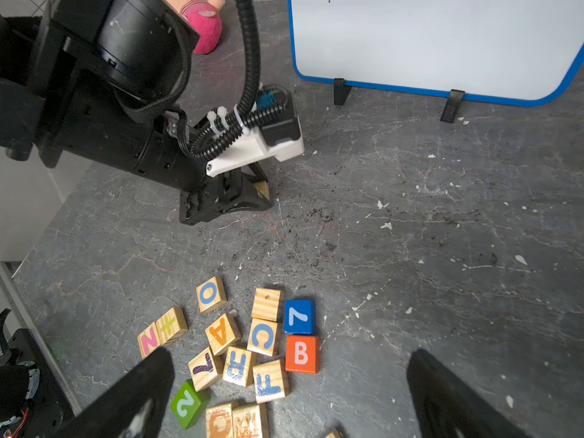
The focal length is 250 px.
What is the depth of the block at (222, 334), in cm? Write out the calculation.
True size ≈ 3.1 cm
Endpoints: (213, 322), (231, 345)
Size in pixels = √((231 - 213)² + (345 - 322)²) = 29 px
Depth = focal length × true size / size in pixels = 250 × 3.1 / 29 = 26.7 cm
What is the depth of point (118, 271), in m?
0.379
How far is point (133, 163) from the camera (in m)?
0.194
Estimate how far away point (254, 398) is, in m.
0.246
